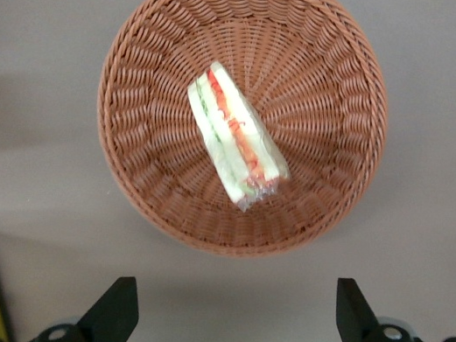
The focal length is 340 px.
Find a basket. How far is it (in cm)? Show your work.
Position in the image: (149, 65)
Edges: (101, 146), (380, 76)
Size in the image = √((380 - 101)² + (146 - 76)²) = 288 px
True size ≈ 28.9 cm
Depth = focal length × true size / size in the image = 340 × 28.9 / 288 = 34.1 cm
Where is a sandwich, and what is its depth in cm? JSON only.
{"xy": [236, 143], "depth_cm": 29.9}
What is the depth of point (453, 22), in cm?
36.2
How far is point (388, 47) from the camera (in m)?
0.37
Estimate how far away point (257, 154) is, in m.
0.29
